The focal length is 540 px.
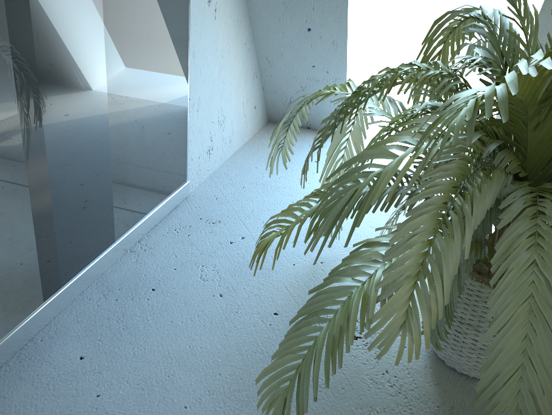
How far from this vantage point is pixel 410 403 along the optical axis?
1.20m

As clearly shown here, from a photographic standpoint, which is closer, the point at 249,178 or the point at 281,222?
the point at 281,222

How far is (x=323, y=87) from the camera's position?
99.1 inches

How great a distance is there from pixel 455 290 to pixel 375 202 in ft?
0.84

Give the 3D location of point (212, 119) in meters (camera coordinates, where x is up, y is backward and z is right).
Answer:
(0.34, -2.10, -0.25)

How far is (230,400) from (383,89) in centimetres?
72

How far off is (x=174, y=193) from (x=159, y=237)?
218 mm

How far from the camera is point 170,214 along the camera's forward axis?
6.13ft

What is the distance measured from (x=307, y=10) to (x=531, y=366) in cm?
169

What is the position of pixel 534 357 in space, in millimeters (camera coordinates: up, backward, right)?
(-225, -814, 388)

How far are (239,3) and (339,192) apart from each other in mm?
1379

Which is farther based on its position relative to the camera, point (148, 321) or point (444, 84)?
point (148, 321)

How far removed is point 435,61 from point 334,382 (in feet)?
2.39

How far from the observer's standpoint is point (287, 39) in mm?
2310

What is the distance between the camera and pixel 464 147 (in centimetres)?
92

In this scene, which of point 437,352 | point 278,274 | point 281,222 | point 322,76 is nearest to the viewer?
point 281,222

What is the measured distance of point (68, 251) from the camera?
4.41 ft

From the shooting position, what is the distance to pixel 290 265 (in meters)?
1.65

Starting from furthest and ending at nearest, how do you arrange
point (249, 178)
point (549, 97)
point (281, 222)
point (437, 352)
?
point (249, 178)
point (437, 352)
point (281, 222)
point (549, 97)

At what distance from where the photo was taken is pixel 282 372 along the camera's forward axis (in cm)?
90

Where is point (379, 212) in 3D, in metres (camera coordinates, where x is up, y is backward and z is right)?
(-0.02, -2.03, 0.39)

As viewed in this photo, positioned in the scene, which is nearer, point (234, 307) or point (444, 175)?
point (444, 175)

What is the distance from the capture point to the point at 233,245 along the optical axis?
5.65 ft
